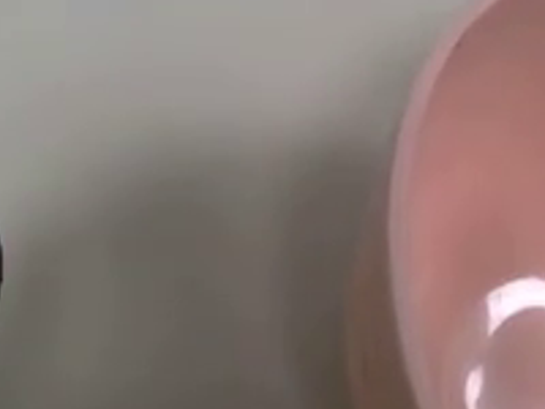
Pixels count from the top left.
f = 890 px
The real-world distance between pixel x=241, y=173 and pixel x=148, y=20 is approximately 0.049 m.
From the lens, pixel x=148, y=20 is about 0.238 m away.
In the real scene, pixel x=543, y=377 and pixel x=104, y=377 are separated by 0.108 m, point to point.
The z-distance from the camera to pixel x=241, y=173 is 0.223 m.
